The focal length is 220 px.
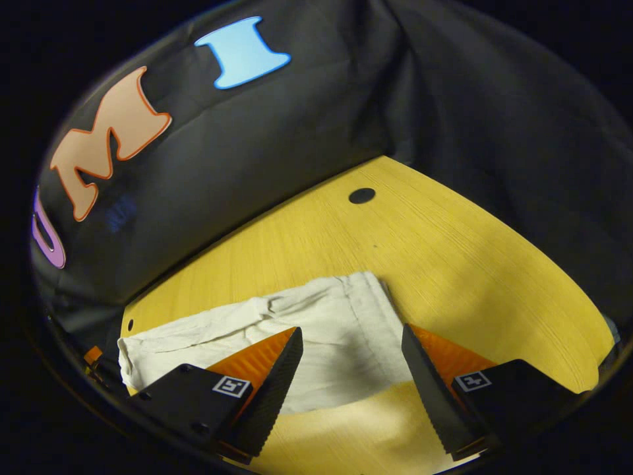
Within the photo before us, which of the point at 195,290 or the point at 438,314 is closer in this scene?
the point at 438,314

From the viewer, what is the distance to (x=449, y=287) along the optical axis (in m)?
0.197

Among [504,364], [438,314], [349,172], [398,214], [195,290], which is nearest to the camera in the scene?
[504,364]

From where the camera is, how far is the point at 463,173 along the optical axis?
0.514 meters

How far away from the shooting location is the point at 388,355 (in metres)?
0.161

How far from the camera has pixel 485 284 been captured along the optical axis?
0.175 metres

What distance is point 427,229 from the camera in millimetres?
272

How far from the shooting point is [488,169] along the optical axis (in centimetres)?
43.1

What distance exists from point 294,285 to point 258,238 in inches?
7.18

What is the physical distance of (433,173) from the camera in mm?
563

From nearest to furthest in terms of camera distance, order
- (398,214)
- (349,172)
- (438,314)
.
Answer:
(438,314)
(398,214)
(349,172)

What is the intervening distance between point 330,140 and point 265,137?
14.3 cm

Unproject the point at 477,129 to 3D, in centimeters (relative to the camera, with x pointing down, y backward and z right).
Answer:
(-34.3, -37.2, 41.6)

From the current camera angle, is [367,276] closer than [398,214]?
Yes

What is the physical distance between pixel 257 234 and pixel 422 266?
341 mm

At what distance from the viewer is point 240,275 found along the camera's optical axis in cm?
36.8

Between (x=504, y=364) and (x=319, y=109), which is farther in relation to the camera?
(x=319, y=109)

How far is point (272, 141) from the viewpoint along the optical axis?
37.9cm

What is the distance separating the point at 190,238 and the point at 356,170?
44.9 cm

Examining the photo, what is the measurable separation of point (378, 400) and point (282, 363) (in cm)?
13.0

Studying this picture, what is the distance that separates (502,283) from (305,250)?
0.293 meters

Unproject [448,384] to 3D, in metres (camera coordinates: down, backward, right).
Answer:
(0.074, -0.056, 0.054)

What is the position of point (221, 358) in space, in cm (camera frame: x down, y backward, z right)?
(19.6, -23.8, -14.9)
